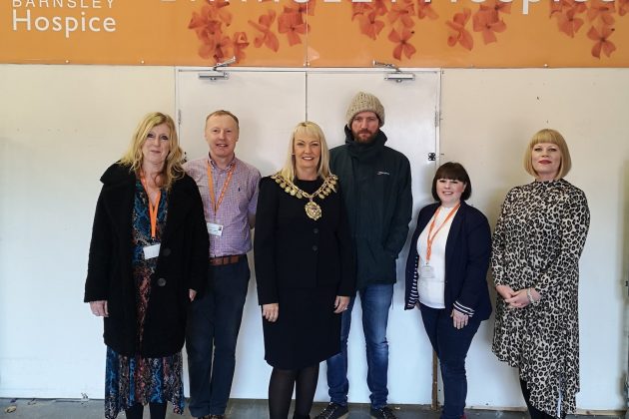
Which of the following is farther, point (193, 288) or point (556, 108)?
point (556, 108)

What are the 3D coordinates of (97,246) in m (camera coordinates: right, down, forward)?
(-0.96, 0.16, 1.96)

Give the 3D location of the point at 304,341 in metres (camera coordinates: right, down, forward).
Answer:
(-0.05, 0.61, 2.07)

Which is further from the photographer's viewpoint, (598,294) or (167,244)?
(598,294)

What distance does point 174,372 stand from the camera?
208 cm

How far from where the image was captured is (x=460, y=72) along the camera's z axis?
2.72 metres

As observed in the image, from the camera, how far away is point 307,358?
6.84ft

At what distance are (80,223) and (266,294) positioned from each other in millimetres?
1519

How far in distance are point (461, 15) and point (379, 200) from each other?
1273mm

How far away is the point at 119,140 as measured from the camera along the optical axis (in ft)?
9.20

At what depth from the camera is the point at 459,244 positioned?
2.25m

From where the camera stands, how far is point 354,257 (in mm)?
2342

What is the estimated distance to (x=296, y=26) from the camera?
273 centimetres

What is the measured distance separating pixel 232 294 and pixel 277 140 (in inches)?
39.3

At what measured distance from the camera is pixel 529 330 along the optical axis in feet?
7.09

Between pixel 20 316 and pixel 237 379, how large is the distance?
4.72ft

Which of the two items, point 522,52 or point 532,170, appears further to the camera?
point 522,52

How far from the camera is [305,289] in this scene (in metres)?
2.05

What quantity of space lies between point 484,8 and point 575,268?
5.31ft

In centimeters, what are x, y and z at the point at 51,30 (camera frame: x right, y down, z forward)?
(-163, -111, 276)

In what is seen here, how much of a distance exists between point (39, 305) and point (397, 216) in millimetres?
2318
